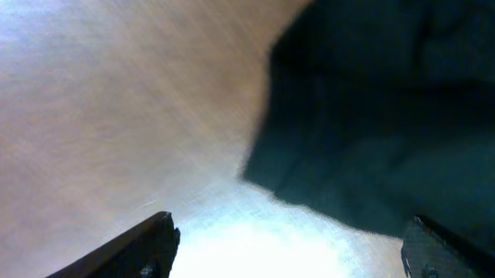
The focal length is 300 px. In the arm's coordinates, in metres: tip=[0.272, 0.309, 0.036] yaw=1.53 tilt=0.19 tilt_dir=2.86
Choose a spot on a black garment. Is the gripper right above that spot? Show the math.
Black garment: at (426, 124)
Where the gripper would land: (285, 170)
Offset right in the picture ≈ 0.063 m
Offset up in the picture ≈ 0.023 m
Picture right, in the arm's axes = (cos(yaw), sin(yaw)) = (cos(1.53), sin(1.53)) = (0.041, 0.999)
Picture up, in the arm's axes = (-sin(yaw), cos(yaw)) = (-0.999, 0.041)
Move = offset right · picture right + offset up · picture up = 0.063 · (0.041, 0.999) + 0.023 · (-0.999, 0.041) = (-0.020, 0.064) m
New position = tip + move = (0.272, 0.309) + (-0.020, 0.064) = (0.252, 0.373) m
Length of the move = √((-0.020)² + 0.064²) = 0.067 m
Lined up (within 0.02 m)? 0.067 ≥ 0.02, so no
